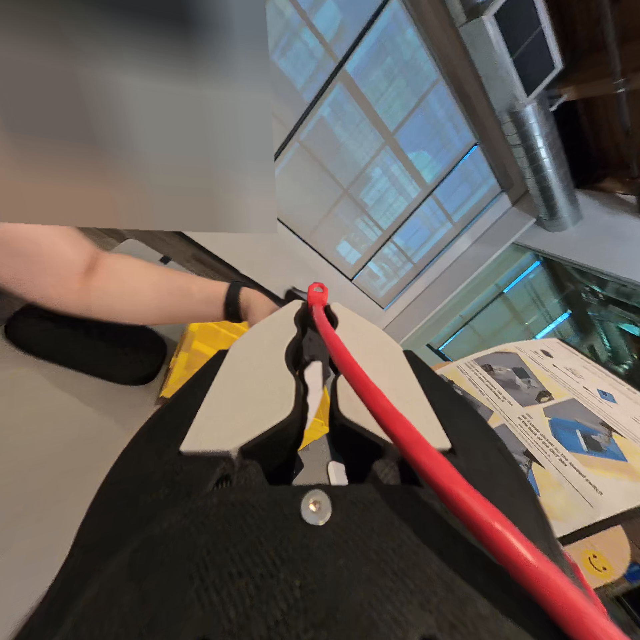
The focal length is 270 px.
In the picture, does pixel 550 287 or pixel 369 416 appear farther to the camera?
pixel 550 287

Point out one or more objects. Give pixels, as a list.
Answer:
- red cord (385, 414)

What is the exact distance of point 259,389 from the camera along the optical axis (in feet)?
0.262

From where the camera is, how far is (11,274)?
0.316m

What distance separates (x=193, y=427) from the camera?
69 mm

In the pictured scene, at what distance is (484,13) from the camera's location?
5.500 ft

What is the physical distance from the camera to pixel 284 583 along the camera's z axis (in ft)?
0.136

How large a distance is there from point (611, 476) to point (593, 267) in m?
3.144

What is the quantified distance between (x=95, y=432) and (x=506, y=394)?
23.85 inches

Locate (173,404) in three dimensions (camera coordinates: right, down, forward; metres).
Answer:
(-0.041, 0.024, 0.076)

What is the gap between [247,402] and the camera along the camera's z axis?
76 mm

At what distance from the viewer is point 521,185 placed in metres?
3.247

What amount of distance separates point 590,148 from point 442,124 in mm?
1581

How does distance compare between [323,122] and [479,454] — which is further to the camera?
[323,122]

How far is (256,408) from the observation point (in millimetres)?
74

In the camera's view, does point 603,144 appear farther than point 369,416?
Yes

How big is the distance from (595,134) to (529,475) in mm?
3909

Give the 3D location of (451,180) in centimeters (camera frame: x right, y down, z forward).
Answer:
(153.3, -162.6, 312.3)
